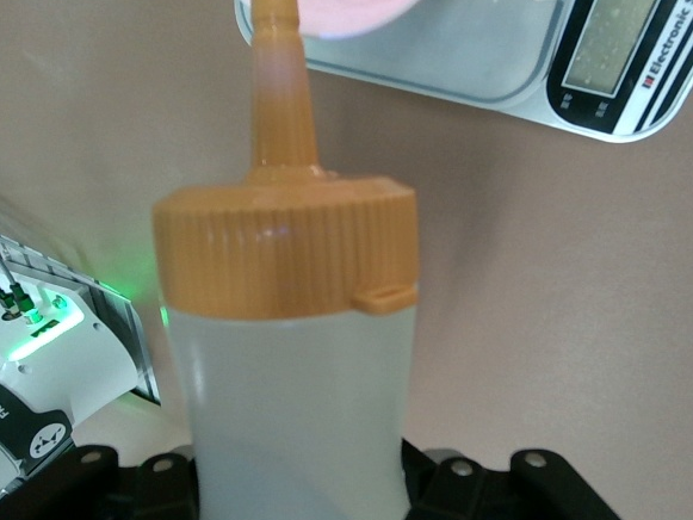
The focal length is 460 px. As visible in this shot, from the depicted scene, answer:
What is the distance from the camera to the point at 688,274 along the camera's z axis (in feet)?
0.748

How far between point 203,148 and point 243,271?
273 millimetres

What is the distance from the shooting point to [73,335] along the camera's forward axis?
0.507m

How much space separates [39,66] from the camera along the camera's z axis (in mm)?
358

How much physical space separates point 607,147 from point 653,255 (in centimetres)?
6.3

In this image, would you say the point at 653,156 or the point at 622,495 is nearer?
the point at 653,156

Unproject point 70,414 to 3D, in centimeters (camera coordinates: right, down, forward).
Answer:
(-29.7, 16.7, 50.2)

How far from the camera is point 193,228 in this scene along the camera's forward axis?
0.272ft

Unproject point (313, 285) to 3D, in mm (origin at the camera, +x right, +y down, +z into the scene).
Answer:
(-6, 5, 85)

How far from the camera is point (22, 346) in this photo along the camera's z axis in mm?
481

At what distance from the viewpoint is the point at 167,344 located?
51.0cm

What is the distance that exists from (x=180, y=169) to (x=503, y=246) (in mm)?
241

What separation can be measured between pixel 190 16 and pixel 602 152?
24.4cm

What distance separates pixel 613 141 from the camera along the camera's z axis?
19.4cm

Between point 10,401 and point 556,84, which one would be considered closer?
point 556,84

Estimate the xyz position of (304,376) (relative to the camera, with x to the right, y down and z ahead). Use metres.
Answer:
(-0.008, 0.023, 0.090)

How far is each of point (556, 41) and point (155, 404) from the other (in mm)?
619

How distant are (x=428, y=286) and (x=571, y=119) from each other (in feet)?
0.463

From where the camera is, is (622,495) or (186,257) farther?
(622,495)

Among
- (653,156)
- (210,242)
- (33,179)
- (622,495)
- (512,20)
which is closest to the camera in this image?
(210,242)

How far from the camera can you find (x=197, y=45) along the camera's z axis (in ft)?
0.932

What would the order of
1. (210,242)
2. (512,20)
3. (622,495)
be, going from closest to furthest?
(210,242), (512,20), (622,495)

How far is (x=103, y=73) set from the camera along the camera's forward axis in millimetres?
332
